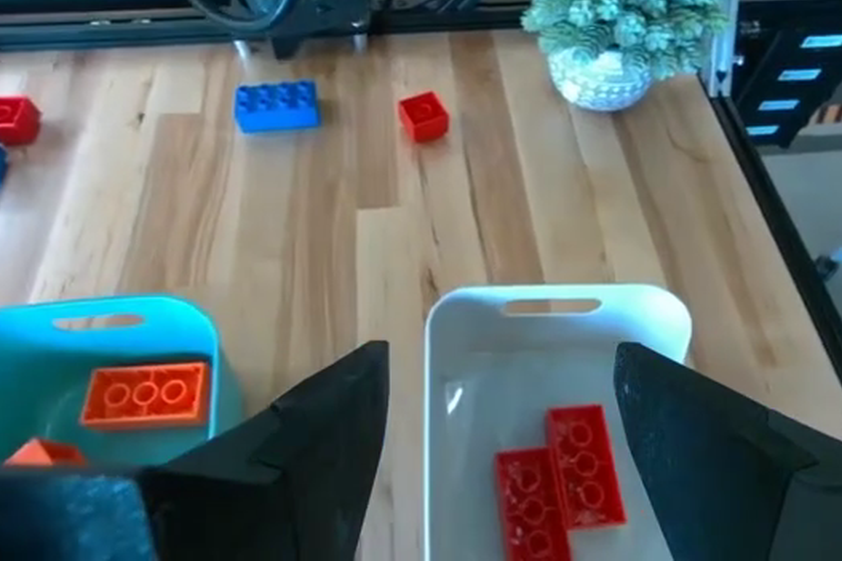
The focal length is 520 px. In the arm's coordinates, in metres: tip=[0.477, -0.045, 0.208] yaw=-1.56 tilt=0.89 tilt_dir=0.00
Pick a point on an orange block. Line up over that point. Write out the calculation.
Orange block: at (139, 395)
Spot straight below the gripper: (480, 506)
Offset right in the image ~ -0.195 m
Offset up in the image ~ 0.053 m
Image right, in the arm's axes = (cos(yaw), sin(yaw)) = (cos(-1.56), sin(-1.56)) = (0.011, -1.000)
Image up, in the arm's axes = (-sin(yaw), cos(yaw)) = (1.000, 0.011)
Move = offset right * image right + offset up * image up = -0.195 * (0.011, -1.000) + 0.053 * (1.000, 0.011) = (0.051, 0.196) m
New position = tip + move = (0.477, -0.045) + (0.051, 0.196) = (0.528, 0.151) m
Length of the move = sqrt(0.051**2 + 0.196**2) = 0.203 m
Lined up already (within 0.02 m)? 0.203 >= 0.02, so no
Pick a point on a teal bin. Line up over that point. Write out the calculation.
Teal bin: at (23, 362)
Spot straight below the gripper: (480, 506)
Offset right in the image ~ -0.250 m
Offset up in the image ~ 0.064 m
Image right, in the arm's axes = (cos(yaw), sin(yaw)) = (cos(-1.56), sin(-1.56)) = (0.011, -1.000)
Image up, in the arm's axes = (-sin(yaw), cos(yaw)) = (1.000, 0.011)
Move = offset right * image right + offset up * image up = -0.250 * (0.011, -1.000) + 0.064 * (1.000, 0.011) = (0.061, 0.251) m
New position = tip + move = (0.477, -0.045) + (0.061, 0.251) = (0.538, 0.206) m
Length of the move = sqrt(0.061**2 + 0.251**2) = 0.258 m
Lined up already (within 0.02 m)? 0.258 >= 0.02, so no
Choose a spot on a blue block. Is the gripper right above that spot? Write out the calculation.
Blue block: at (275, 106)
Spot straight below the gripper: (480, 506)
Offset right in the image ~ -0.160 m
Offset up in the image ~ 0.287 m
Image right, in the arm's axes = (cos(yaw), sin(yaw)) = (cos(-1.56), sin(-1.56)) = (0.011, -1.000)
Image up, in the arm's axes = (-sin(yaw), cos(yaw)) = (1.000, 0.011)
Move = offset right * image right + offset up * image up = -0.160 * (0.011, -1.000) + 0.287 * (1.000, 0.011) = (0.285, 0.163) m
New position = tip + move = (0.477, -0.045) + (0.285, 0.163) = (0.762, 0.118) m
Length of the move = sqrt(0.285**2 + 0.163**2) = 0.328 m
Lined up (within 0.02 m)? 0.328 >= 0.02, so no
